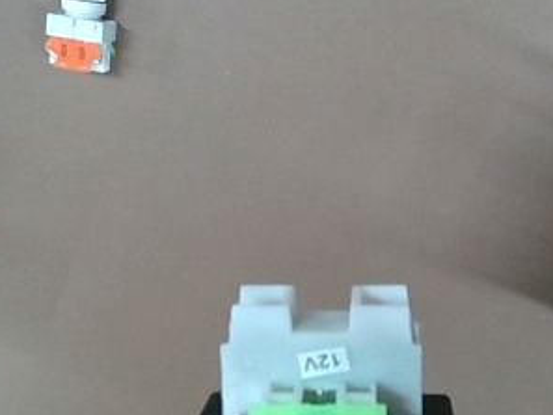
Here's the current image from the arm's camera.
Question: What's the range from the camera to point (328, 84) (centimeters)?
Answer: Approximately 50.6 cm

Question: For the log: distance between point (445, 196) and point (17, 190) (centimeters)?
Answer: Approximately 31.4 cm

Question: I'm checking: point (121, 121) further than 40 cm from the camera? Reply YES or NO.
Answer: YES

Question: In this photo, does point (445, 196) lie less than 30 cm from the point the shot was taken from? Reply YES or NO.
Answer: NO

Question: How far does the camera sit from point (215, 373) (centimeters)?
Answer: Approximately 58.5 cm

